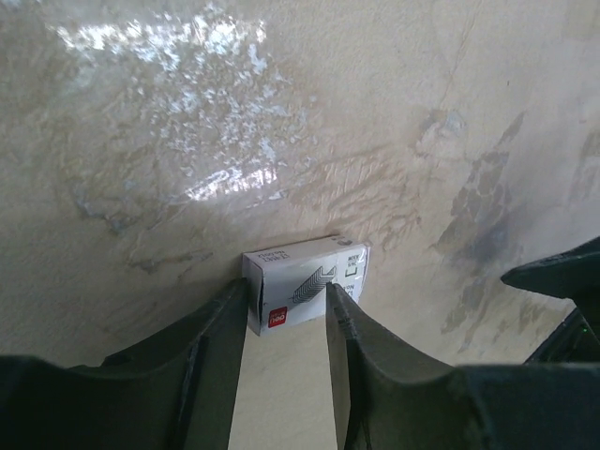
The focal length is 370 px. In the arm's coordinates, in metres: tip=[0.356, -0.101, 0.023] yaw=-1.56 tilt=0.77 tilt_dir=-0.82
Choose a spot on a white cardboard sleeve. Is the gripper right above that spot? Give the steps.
White cardboard sleeve: at (288, 277)
Spot straight below the gripper: (285, 288)
Gap right in the picture: about -0.002 m
Gap up in the picture: about 0.008 m
Picture right, in the arm's axes = (cos(yaw), sin(yaw)) = (cos(-1.56), sin(-1.56)) = (0.011, -1.000)
Picture up, in the arm's axes = (-sin(yaw), cos(yaw)) = (1.000, 0.011)
Move = gap right * picture right + gap up * picture up = -0.002 * (0.011, -1.000) + 0.008 * (1.000, 0.011) = (0.008, 0.002) m
New position = tip + move = (0.356, -0.101) + (0.008, 0.002) = (0.364, -0.099) m
Length of the move = sqrt(0.008^2 + 0.002^2) = 0.008 m
Lined up (within 0.02 m)? 0.008 < 0.02, so yes
